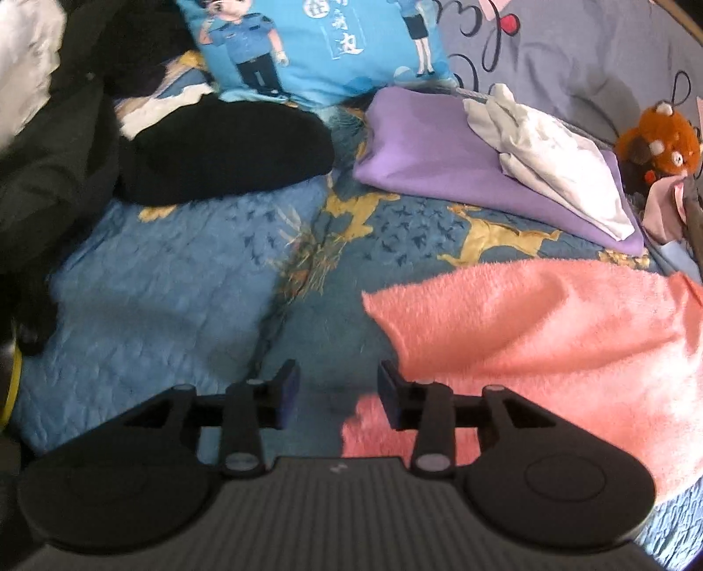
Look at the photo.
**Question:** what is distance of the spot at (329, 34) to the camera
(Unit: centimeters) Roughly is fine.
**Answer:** The depth is 35 cm.

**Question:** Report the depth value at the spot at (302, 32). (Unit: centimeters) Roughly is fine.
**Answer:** The depth is 35 cm.

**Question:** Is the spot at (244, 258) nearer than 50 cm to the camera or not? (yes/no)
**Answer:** yes

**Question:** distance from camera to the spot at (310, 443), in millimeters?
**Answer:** 213 mm from the camera.

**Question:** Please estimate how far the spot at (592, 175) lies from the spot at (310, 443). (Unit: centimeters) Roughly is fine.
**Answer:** About 44 cm apart.

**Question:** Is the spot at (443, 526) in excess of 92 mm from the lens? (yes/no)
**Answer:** no

